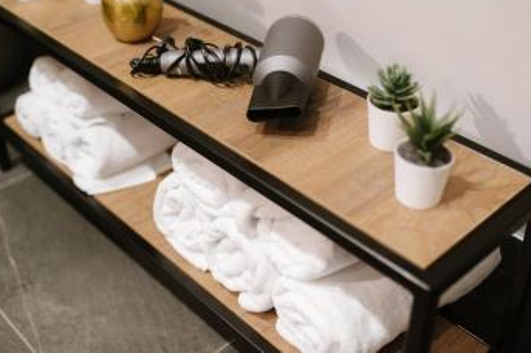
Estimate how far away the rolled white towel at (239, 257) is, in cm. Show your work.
Opposite edges: (227, 204), (263, 312)
Real size ≈ 20.0 cm
Size in pixels = √((263 − 227)² + (312 − 204)²) = 114 px
Focal length ≈ 730 px
Depth = focal length × real size / size in pixels = 730 × 20.0 / 114 = 128.1 cm
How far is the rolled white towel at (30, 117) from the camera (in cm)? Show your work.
Opposite edges: (28, 91), (34, 137)
Real size ≈ 11.3 cm
Size in pixels = √((34 − 28)² + (137 − 91)²) = 46 px
Depth = focal length × real size / size in pixels = 730 × 11.3 / 46 = 179.3 cm
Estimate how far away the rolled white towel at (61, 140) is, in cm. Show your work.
Opposite edges: (61, 110), (62, 164)
Real size ≈ 12.5 cm
Size in pixels = √((62 − 61)² + (164 − 110)²) = 54 px
Depth = focal length × real size / size in pixels = 730 × 12.5 / 54 = 169.0 cm
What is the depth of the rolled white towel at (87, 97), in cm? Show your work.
Opposite edges: (58, 71), (124, 114)
Real size ≈ 16.9 cm
Size in pixels = √((124 − 58)² + (114 − 71)²) = 79 px
Depth = focal length × real size / size in pixels = 730 × 16.9 / 79 = 156.2 cm
